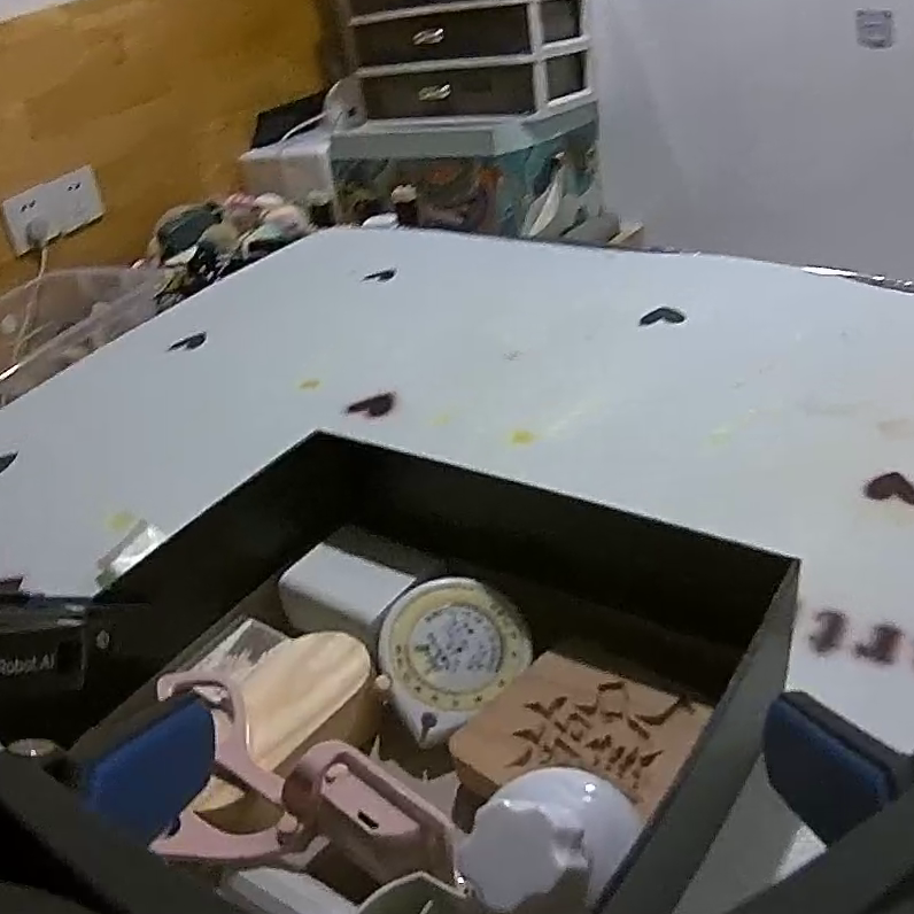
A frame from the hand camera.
If the white block located at x=345, y=591 were pushed directly away from the carved wooden block located at x=580, y=726, would it move to the left or right in the image? Left
In a horizontally flipped copy of this photo, which side would the white block located at x=345, y=591 be on compared with the carved wooden block located at x=580, y=726, right or left? Right
